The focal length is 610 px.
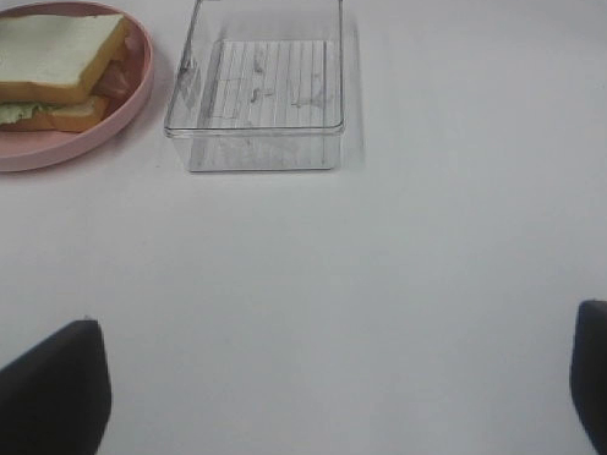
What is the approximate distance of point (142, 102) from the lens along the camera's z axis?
20.28 inches

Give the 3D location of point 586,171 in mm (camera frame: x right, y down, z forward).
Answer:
(215, -42, 457)

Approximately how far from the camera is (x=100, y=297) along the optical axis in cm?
41.4

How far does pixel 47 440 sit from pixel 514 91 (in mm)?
496

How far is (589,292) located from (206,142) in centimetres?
28.7

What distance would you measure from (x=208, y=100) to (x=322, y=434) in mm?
303

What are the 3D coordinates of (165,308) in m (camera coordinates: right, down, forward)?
(-0.089, 0.053, 0.406)

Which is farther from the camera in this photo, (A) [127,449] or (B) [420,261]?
(B) [420,261]

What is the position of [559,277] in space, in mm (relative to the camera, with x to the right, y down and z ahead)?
(170, 33, 403)

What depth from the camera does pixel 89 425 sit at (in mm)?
114

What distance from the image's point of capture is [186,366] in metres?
0.381

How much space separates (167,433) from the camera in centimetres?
35.7

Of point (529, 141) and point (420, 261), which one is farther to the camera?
point (529, 141)

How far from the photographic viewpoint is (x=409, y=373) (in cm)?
36.8

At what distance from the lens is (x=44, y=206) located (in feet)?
1.530

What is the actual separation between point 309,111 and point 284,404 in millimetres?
252

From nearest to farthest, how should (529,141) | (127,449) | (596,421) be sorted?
(596,421) → (127,449) → (529,141)

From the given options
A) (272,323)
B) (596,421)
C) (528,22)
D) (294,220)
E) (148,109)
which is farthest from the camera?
(528,22)

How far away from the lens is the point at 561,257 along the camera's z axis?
412mm

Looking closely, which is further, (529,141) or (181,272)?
(529,141)

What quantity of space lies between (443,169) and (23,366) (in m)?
0.402

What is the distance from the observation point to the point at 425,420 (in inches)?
13.82

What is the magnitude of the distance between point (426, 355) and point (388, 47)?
1.021 feet
